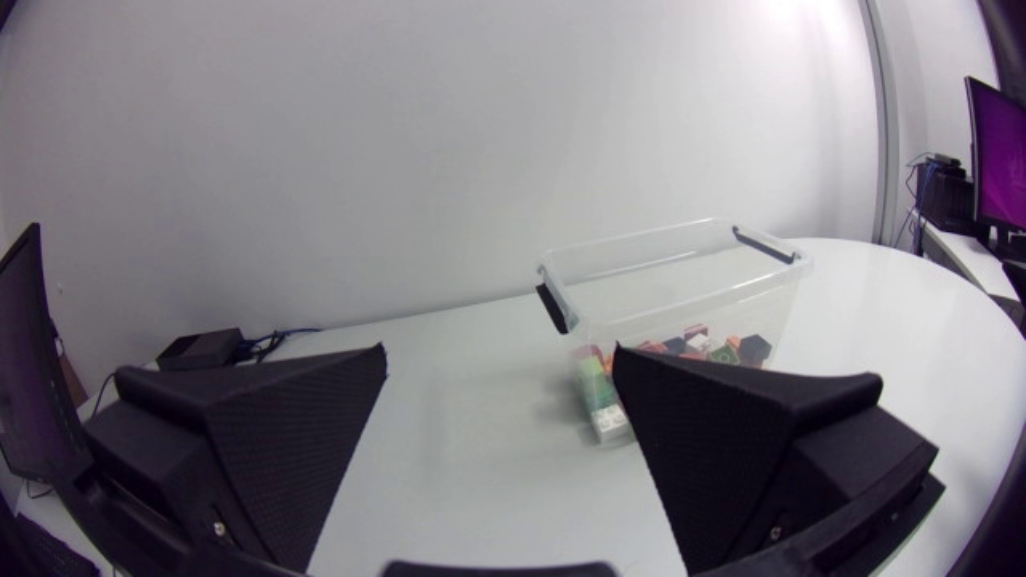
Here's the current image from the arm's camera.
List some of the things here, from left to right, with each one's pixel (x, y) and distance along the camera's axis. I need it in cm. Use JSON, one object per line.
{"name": "colorful toy block", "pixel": [600, 393], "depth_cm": 31.4}
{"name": "colorful toy block", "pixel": [609, 422], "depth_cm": 34.8}
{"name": "colorful toy block", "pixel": [699, 342], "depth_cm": 29.2}
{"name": "clear plastic storage box", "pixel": [714, 290], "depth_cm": 45.6}
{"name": "colorful toy block", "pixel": [752, 351], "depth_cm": 31.9}

